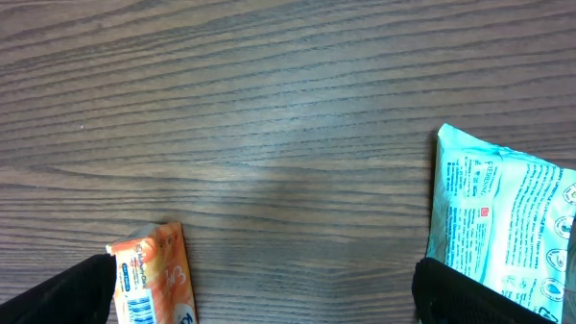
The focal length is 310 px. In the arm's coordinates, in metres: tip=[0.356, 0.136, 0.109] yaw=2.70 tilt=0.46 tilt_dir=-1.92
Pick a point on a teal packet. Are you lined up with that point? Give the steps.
Teal packet: at (504, 194)
Spot straight below the gripper: (274, 214)
Offset right in the picture ≈ 0.131 m
Offset up in the picture ≈ 0.018 m
Picture right, in the arm's axes = (cos(yaw), sin(yaw)) = (cos(2.70), sin(2.70)) = (-0.904, 0.427)
Picture up, in the arm's axes = (-sin(yaw), cos(yaw)) = (-0.427, -0.904)
Move = offset right * picture right + offset up * picture up = 0.131 * (-0.904, 0.427) + 0.018 * (-0.427, -0.904) = (-0.126, 0.040) m
Goal = tip + move = (0.356, 0.136) + (-0.126, 0.040) = (0.230, 0.176) m
Distance to move = sqrt((-0.126)^2 + 0.040^2) = 0.132 m
Lined up (within 0.02 m)? 0.132 >= 0.02, so no
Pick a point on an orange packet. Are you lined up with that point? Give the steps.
Orange packet: at (152, 295)
Spot straight below the gripper: (274, 214)
Offset right in the picture ≈ -0.063 m
Offset up in the picture ≈ -0.037 m
Picture right, in the arm's axes = (cos(yaw), sin(yaw)) = (cos(2.70), sin(2.70)) = (-0.904, 0.427)
Picture up, in the arm's axes = (-sin(yaw), cos(yaw)) = (-0.427, -0.904)
Move = offset right * picture right + offset up * picture up = -0.063 * (-0.904, 0.427) + (-0.037) * (-0.427, -0.904) = (0.073, 0.007) m
Goal = tip + move = (0.356, 0.136) + (0.073, 0.007) = (0.429, 0.143) m
Distance to move = sqrt(0.073^2 + 0.007^2) = 0.073 m
Lined up (within 0.02 m)? 0.073 >= 0.02, so no
